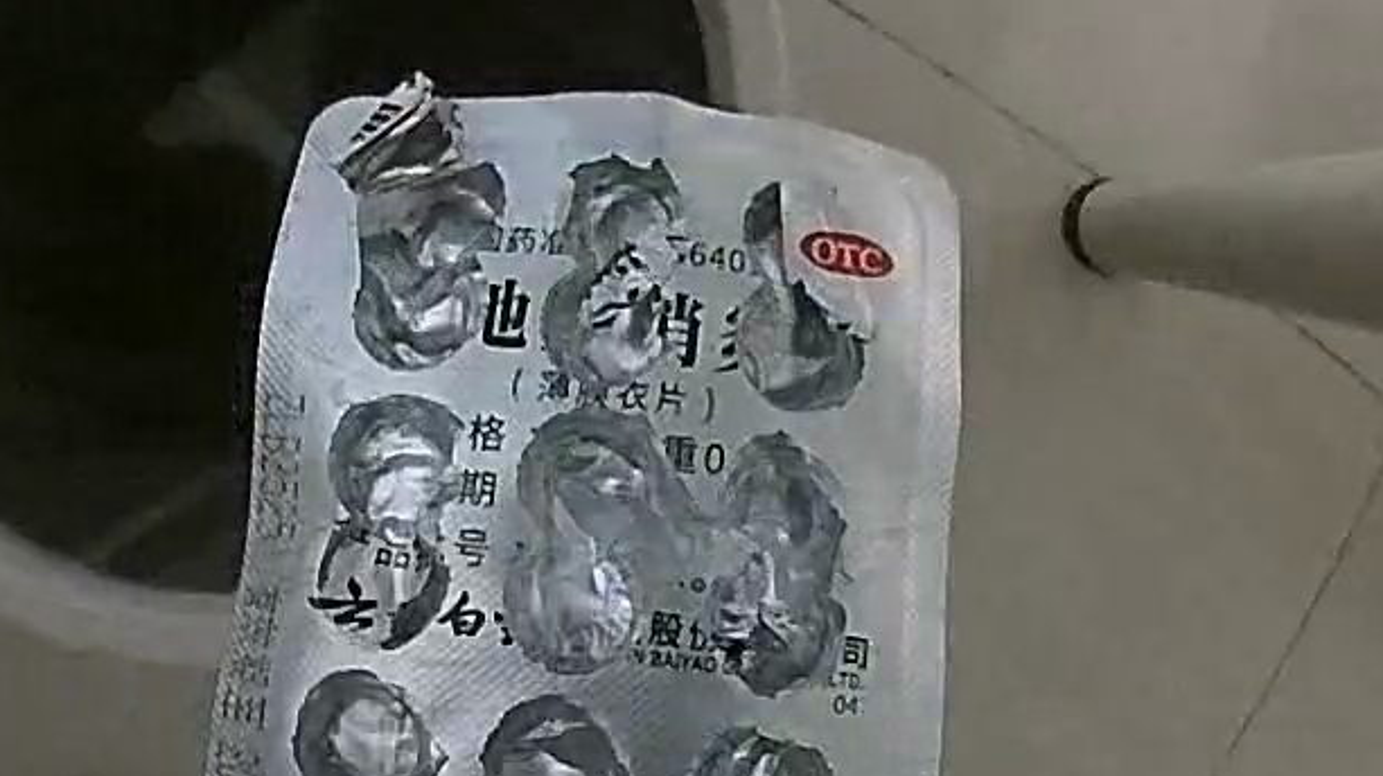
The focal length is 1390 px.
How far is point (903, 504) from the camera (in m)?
0.103
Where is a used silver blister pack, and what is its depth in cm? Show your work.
Pixel: (576, 736)
Edges: (231, 655), (938, 746)
Size in the image = sqrt((938 - 231)^2 + (746 - 655)^2) = 713 px
Physical size ≈ 5.4 cm
Depth = focal length * physical size / size in the image = 1390 * 5.4 / 713 = 10.5 cm
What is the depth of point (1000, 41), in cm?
54.0
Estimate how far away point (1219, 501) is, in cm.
59.1
